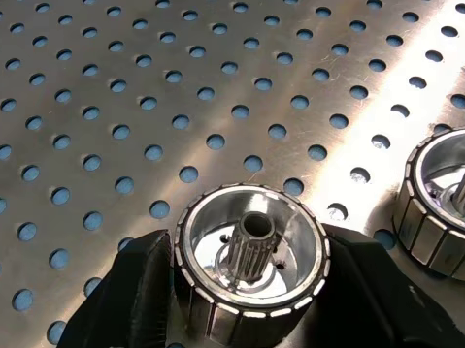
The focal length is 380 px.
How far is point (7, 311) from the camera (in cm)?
10.8
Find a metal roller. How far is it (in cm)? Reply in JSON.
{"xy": [250, 260], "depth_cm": 8.5}
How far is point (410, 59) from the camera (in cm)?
14.5
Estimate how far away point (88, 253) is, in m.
0.115
